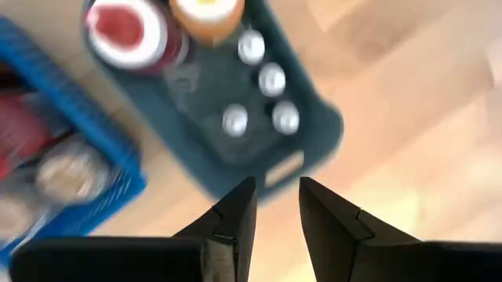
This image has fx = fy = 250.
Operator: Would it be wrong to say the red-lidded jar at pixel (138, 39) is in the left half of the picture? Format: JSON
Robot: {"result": "no"}
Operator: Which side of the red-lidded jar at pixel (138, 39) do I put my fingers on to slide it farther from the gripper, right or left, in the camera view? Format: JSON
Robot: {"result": "right"}
